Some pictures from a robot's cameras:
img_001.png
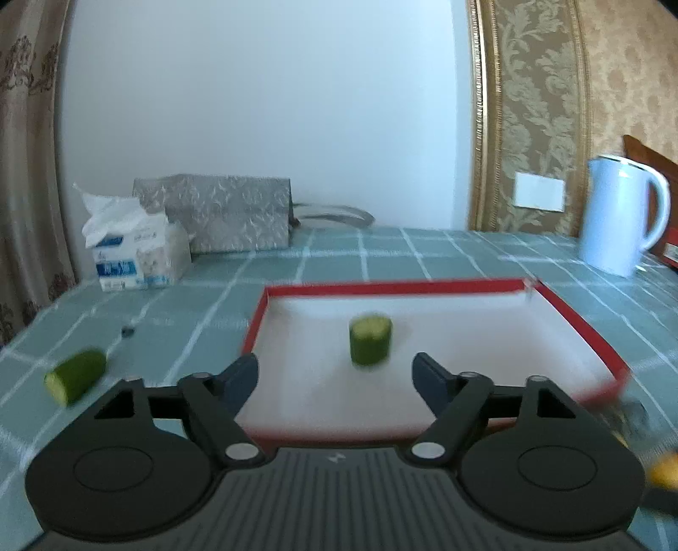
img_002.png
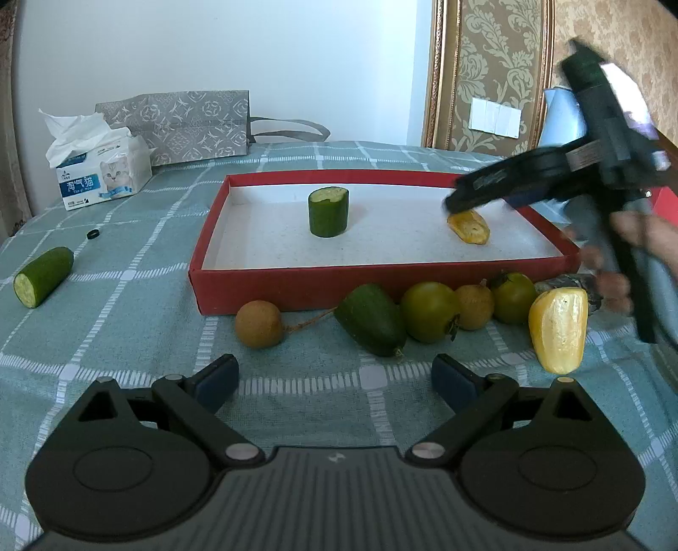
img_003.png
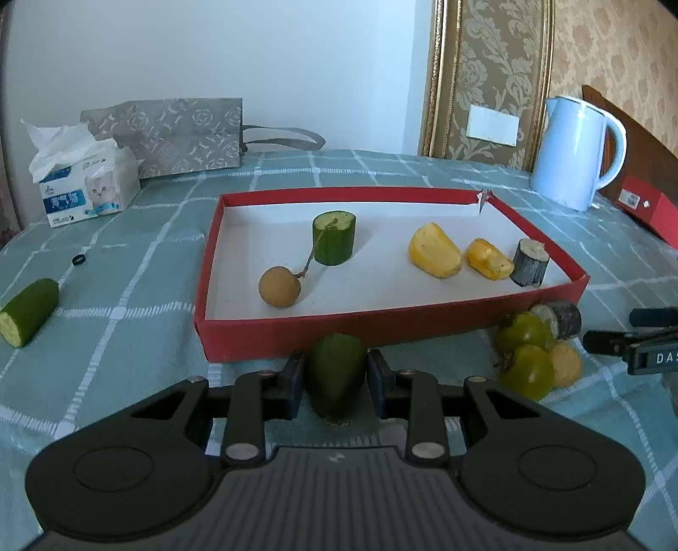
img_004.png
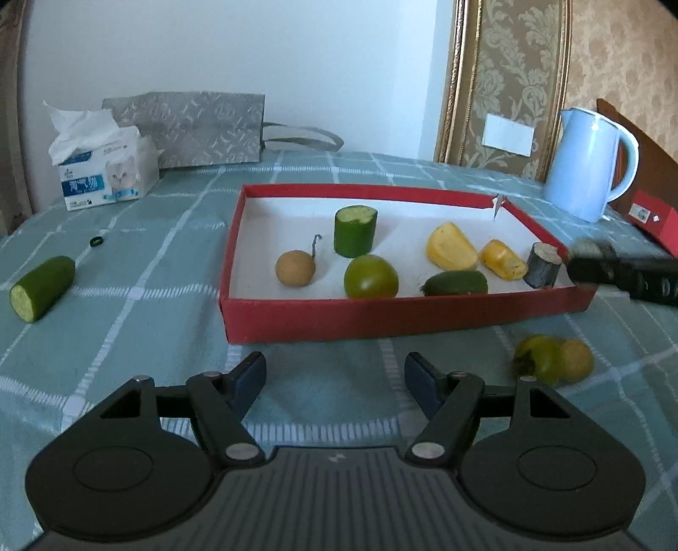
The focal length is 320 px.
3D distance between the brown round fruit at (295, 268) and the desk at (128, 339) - 12.2 cm
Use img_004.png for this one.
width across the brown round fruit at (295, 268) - 2.8 cm
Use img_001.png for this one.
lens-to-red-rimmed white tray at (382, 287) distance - 34.0 cm
